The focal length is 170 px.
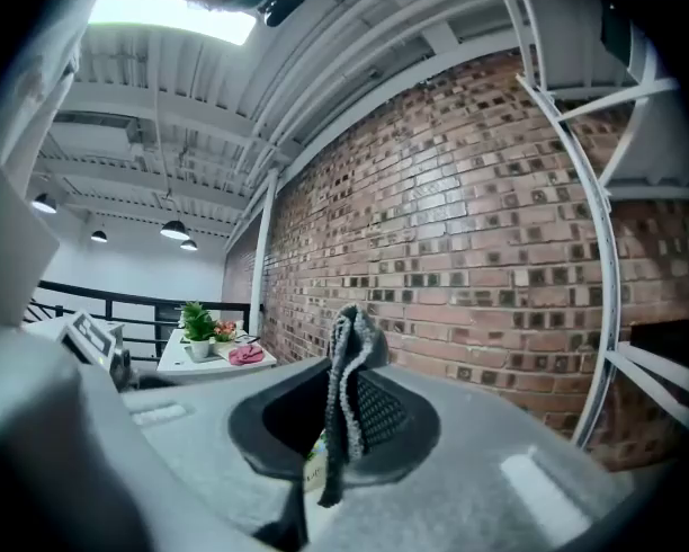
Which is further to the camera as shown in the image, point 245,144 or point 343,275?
point 245,144

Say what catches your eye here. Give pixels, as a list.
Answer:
- cloth (341,389)

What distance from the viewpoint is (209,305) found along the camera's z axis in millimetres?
1329

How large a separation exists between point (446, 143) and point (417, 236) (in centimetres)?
42.7

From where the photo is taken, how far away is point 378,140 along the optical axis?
806 mm

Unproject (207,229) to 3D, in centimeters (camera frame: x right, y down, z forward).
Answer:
(-323.4, -109.8, 328.9)

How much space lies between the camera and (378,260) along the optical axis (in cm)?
74.0

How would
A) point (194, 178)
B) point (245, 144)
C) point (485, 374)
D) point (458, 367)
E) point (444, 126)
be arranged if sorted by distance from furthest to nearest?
1. point (194, 178)
2. point (245, 144)
3. point (444, 126)
4. point (458, 367)
5. point (485, 374)

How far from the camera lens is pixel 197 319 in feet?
2.161

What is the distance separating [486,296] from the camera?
0.428 m

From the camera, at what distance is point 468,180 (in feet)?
1.581

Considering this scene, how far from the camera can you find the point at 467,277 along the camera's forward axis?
477 millimetres

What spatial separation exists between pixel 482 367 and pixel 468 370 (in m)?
0.043

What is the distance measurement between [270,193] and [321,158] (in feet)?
2.353

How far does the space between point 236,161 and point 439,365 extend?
310.7 cm

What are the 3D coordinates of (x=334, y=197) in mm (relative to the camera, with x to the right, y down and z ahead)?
(-60, -503, 1031)

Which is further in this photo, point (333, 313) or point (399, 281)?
point (333, 313)

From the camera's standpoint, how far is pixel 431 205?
0.584 meters
